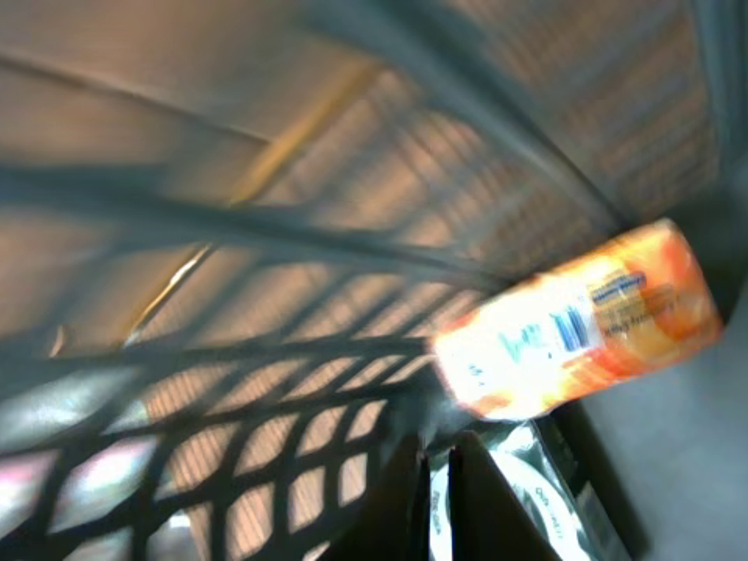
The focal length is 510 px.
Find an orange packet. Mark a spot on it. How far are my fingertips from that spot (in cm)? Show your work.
Where the fingertips would meet: pixel (429, 460), depth: about 9.5 cm
Orange packet: pixel (608, 318), depth: about 13.3 cm
Forward = object depth - fingertip depth = 13.3 - 9.5 = 3.8 cm
Right of the fingertips: about 4.7 cm
Down from the fingertips: about -2.4 cm
Distance = sqrt(forward^2 + right^2 + down^2) = sqrt(3.8^2 + 4.7^2 + (-2.4)^2) = 6.5 cm
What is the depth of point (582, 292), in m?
0.137
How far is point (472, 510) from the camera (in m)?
0.067
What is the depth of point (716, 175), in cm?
16.9
